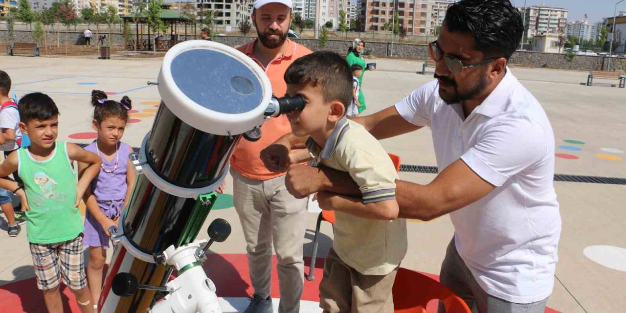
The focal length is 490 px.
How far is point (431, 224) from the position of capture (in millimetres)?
4762

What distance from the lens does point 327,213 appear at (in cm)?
356

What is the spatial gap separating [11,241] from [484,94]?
4.09 m

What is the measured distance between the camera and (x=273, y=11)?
9.27 ft

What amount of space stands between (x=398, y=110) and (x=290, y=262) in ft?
4.03

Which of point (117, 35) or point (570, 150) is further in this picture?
point (117, 35)

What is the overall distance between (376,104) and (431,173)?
19.1 ft

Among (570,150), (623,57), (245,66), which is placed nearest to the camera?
(245,66)

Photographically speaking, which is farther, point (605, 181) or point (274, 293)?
point (605, 181)

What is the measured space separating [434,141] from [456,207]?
0.47 meters

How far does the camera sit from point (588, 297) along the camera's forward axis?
3.53 m

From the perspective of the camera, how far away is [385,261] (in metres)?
1.69

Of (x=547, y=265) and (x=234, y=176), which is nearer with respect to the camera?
(x=547, y=265)

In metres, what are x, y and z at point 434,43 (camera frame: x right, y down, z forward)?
(0.41, -0.38, 1.64)

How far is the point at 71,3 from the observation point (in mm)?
64312

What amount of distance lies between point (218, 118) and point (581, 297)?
3.48 m

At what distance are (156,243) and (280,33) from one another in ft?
6.07

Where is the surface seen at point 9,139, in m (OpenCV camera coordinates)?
(-2.77, -0.16, 4.43)

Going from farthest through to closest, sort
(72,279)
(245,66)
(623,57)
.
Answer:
(623,57), (72,279), (245,66)

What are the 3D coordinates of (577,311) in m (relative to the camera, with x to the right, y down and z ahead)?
(1.81, 1.06, 3.32)

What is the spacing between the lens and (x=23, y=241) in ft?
13.4

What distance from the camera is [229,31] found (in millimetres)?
69812

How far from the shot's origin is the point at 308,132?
1616 mm
